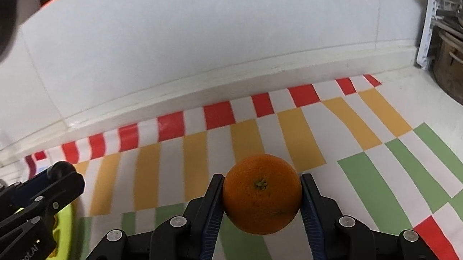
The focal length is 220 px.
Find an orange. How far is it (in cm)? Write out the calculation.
Pixel: (261, 188)
Opposite edges: (222, 194), (301, 194)
Span in pixels = 301 − 222 = 79 px
True span ≈ 3.7 cm
Distance = focal length × true span ÷ span in pixels = 220 × 3.7 ÷ 79 = 10.3 cm
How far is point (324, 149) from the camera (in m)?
0.265
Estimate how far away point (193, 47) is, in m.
0.287
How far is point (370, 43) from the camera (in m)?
0.367
